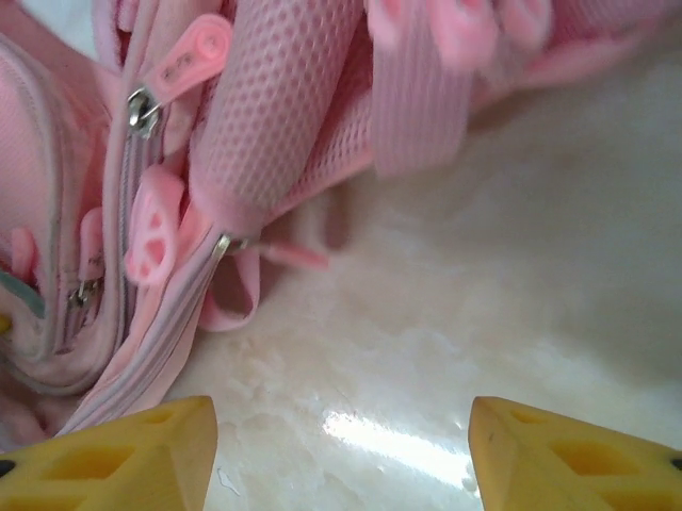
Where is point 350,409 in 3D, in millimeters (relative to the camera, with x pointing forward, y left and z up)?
(153, -3, -55)

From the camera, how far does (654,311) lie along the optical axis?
3.92 inches

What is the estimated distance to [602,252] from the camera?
0.10 meters

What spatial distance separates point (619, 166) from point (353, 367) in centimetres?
10.2

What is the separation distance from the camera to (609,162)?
103 mm

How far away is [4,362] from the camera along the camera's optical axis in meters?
0.22

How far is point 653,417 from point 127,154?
162 millimetres

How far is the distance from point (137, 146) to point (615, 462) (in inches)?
5.50

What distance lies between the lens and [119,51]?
136 millimetres

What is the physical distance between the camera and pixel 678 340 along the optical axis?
0.10 m

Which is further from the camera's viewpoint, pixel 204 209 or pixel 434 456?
pixel 434 456

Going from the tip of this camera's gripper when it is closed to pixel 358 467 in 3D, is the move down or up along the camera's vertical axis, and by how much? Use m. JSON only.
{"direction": "down", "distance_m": 0.041}

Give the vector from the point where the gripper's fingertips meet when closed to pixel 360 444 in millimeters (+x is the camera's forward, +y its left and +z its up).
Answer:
(58, -6, -32)

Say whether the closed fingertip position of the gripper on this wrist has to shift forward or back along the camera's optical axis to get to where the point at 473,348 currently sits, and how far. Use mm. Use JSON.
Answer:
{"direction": "forward", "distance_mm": 32}

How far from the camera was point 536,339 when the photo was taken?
0.378ft

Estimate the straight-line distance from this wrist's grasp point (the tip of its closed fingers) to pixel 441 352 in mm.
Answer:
50

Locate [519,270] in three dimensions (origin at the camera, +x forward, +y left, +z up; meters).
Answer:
(0.117, -0.050, -0.003)

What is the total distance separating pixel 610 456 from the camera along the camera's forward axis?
69mm

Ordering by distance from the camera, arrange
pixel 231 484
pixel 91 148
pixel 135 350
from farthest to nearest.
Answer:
pixel 231 484, pixel 91 148, pixel 135 350

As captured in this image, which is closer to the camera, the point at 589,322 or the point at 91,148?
the point at 589,322

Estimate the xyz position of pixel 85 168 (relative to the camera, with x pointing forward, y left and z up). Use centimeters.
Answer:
(16.6, 10.2, 3.7)

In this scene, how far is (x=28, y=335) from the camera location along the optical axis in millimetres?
200

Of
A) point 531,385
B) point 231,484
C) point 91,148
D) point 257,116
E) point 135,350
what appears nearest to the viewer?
point 257,116

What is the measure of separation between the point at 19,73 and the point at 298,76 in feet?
0.45

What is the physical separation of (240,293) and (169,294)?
0.05 metres

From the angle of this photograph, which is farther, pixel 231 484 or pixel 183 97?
pixel 231 484
